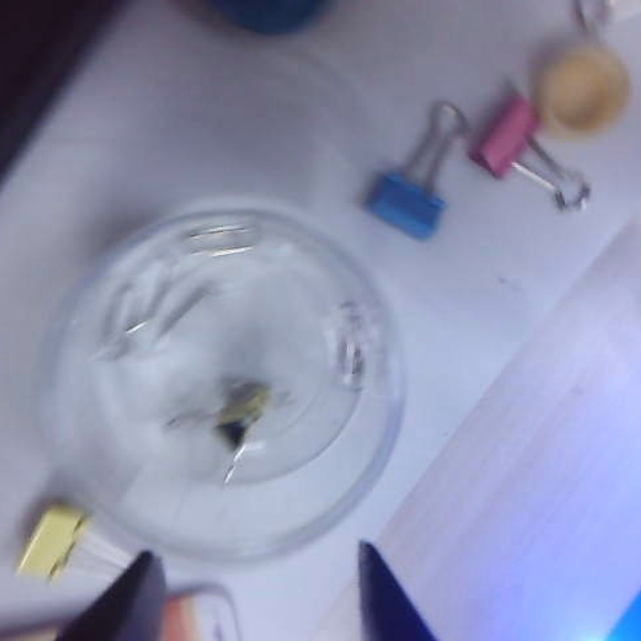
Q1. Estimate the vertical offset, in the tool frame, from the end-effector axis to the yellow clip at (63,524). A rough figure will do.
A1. down 9 cm

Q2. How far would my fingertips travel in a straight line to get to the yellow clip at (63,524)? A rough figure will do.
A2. 15 cm

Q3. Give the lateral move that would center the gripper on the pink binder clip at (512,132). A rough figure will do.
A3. right 8 cm

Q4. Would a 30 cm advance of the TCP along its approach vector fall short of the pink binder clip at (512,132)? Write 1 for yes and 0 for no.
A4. 0

